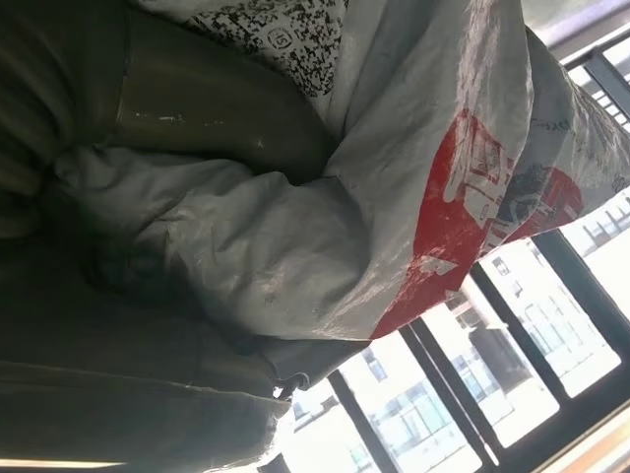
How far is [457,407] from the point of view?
212.7cm

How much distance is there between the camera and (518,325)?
87.97 inches

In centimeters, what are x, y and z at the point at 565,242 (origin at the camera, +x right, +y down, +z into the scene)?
(139.4, 3.5, 228.3)

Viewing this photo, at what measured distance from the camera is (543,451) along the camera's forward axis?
2.009 m

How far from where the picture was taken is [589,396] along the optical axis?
206.5 cm

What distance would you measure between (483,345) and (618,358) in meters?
0.704

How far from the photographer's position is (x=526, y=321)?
2.231 meters

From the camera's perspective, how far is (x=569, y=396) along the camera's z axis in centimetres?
207.7

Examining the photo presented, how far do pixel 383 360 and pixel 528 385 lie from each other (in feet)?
2.516

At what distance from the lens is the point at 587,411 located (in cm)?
204.2

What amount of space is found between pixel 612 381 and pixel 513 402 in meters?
0.511

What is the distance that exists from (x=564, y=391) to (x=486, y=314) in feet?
1.757

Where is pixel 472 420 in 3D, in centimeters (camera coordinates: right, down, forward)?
(81.0, 94.0, 211.1)

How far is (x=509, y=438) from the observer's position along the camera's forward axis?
2076 mm

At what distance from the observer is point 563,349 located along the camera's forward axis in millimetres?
2172

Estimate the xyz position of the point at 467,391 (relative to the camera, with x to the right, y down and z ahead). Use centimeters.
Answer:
(79.5, 81.0, 216.1)

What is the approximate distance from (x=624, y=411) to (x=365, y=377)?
51.14 inches
